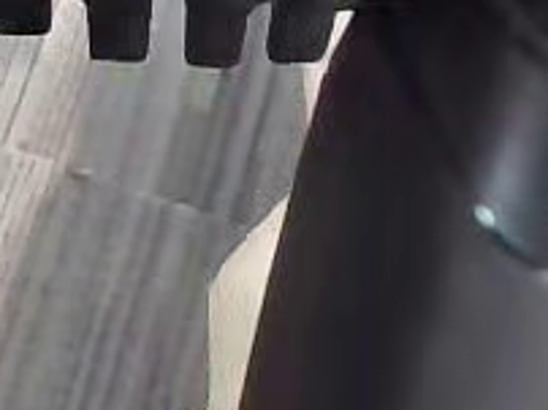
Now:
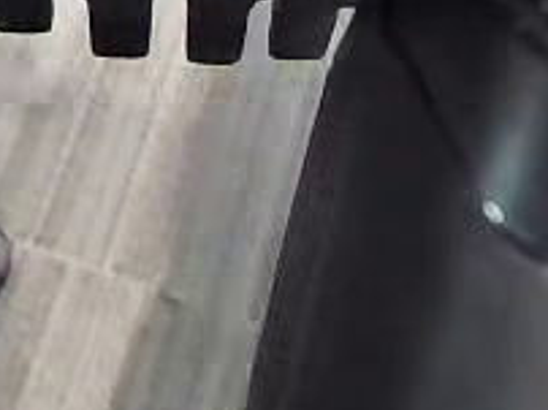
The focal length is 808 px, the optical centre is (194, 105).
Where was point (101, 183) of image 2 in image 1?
[7, 60]
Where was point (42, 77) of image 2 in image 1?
out of view
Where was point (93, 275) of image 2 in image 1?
out of view
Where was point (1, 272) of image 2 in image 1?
out of view
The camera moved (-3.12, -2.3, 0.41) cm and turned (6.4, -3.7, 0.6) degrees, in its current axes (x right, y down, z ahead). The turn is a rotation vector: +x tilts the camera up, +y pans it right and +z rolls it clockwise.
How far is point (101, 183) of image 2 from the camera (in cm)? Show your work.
Same point in image 1: (7, 60)
Lens distortion: small
Corrected for the turn = (7, 60) rotated by (-6.4, 3.7, -0.6) degrees = (61, 152)
Shift in x = 61 - 101 = -40 px
Pixels from centre = 61 - 194 = -133 px
Depth = (focal length * move right - pixels from centre * move ahead) / shift = (808 * (-3.12) - (-133) * 0.41) / (-40) = (-2520.96 - (-54.53)) / (-40) = -2466.43 / (-40) = 61.7 cm
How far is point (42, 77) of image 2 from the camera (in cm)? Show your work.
Same point in image 1: out of view, so can't triangulate
Depth by eye ~ 62.1 cm
